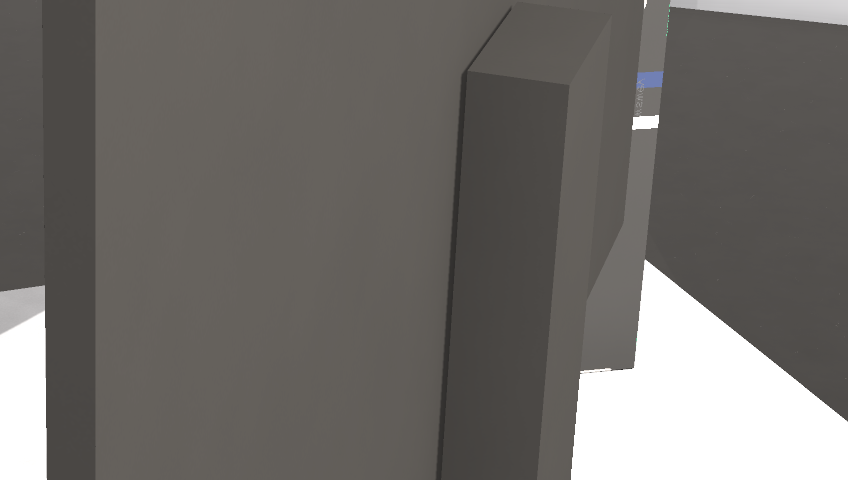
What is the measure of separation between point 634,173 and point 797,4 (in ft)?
11.110

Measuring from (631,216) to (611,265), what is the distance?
0.023 metres

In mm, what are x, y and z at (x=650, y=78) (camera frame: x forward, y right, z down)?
(1021, 92, -66)

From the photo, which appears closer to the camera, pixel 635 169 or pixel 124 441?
pixel 124 441

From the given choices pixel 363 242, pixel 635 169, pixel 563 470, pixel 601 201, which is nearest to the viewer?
pixel 363 242

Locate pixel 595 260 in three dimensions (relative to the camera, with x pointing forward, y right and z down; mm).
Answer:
(870, 60, 7)

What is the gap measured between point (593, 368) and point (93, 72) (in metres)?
0.731

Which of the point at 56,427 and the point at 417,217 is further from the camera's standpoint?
the point at 417,217

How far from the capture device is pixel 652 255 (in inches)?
134.79

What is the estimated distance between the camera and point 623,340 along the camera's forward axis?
107.0 centimetres

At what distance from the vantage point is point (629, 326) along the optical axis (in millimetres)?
1068

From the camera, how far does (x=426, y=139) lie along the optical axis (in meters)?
0.574

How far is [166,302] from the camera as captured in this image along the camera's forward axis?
40.2cm

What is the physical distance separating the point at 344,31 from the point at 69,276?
13.2 cm

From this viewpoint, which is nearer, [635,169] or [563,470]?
[563,470]

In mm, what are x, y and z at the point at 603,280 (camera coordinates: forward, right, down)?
(1054, 76, 17)

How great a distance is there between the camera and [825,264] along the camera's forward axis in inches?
134.92

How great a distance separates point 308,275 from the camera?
48.8 centimetres

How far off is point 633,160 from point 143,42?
0.675 metres

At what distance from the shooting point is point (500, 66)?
1.980 ft

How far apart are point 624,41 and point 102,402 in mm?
502

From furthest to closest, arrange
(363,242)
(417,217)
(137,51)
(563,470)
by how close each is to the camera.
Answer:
(563,470) > (417,217) > (363,242) > (137,51)

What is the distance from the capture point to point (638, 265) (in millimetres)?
1057
